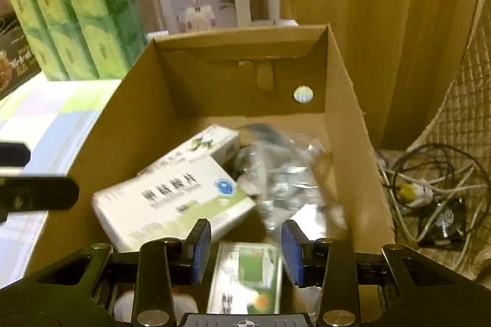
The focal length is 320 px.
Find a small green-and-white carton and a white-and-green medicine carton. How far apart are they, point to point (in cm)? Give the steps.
Small green-and-white carton: at (247, 282), depth ≈ 23.9 cm
White-and-green medicine carton: at (170, 201), depth ≈ 24.3 cm
Offset in the image plane ≈ 8.9 cm
Depth offset = 24.3 - 23.9 = 0.4 cm
Distance = sqrt(offset in the image plane^2 + depth offset^2) = sqrt(8.9^2 + 0.4^2) = 8.9 cm
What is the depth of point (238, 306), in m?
0.23
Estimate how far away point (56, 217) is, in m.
0.19
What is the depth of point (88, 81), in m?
0.56
